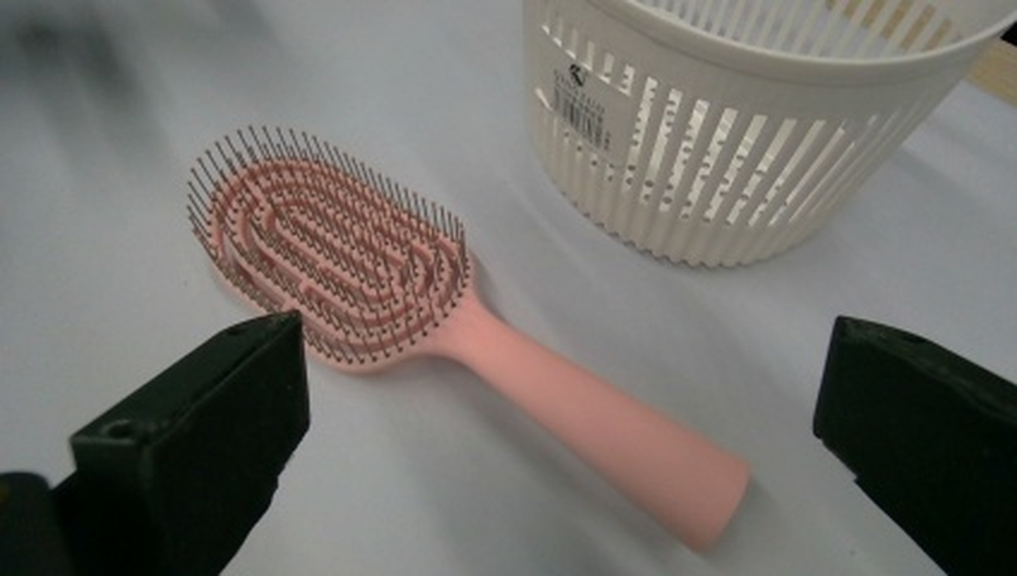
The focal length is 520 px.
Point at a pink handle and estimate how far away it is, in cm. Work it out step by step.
Position in the image: (668, 469)
Edges: (461, 305), (730, 514)
Apparent span = sqrt((730 - 461)^2 + (514 - 305)^2) = 341 px
Real span ≈ 10.4 cm
Distance = focal length * real span / apparent span = 520 * 10.4 / 341 = 15.9 cm
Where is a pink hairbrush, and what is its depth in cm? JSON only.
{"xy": [329, 246], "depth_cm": 21.0}
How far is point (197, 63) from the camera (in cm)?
29.4
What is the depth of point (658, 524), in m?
0.165
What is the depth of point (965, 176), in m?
0.243
